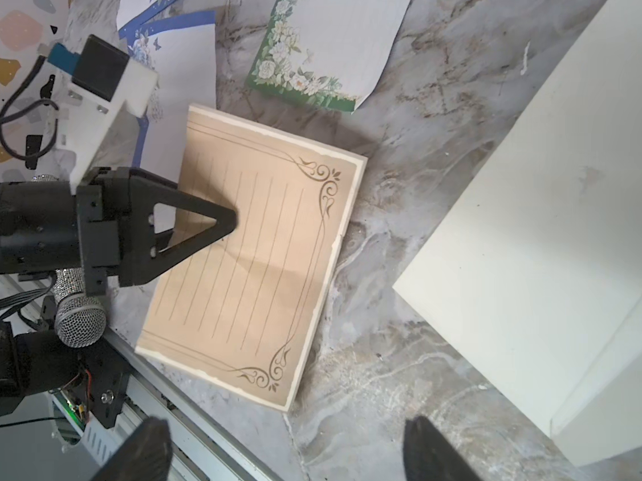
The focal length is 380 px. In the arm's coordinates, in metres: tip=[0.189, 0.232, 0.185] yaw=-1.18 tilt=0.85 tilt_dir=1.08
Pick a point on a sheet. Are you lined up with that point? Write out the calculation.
Sheet: at (236, 306)
Spot straight below the gripper: (455, 347)
Offset right in the picture ≈ -0.147 m
Offset up in the picture ≈ 0.017 m
Picture right, in the arm's axes = (cos(yaw), sin(yaw)) = (cos(-1.18), sin(-1.18)) = (0.381, -0.925)
Picture up, in the arm's axes = (-sin(yaw), cos(yaw)) = (0.925, 0.381)
Move = offset right × picture right + offset up × picture up = -0.147 × (0.381, -0.925) + 0.017 × (0.925, 0.381) = (-0.040, 0.142) m
Target = tip + move = (0.189, 0.232) + (-0.040, 0.142) = (0.149, 0.374) m
Distance to move = √((-0.040)² + 0.142²) = 0.148 m
Lined up (within 0.02 m)? 0.148 ≥ 0.02, so no
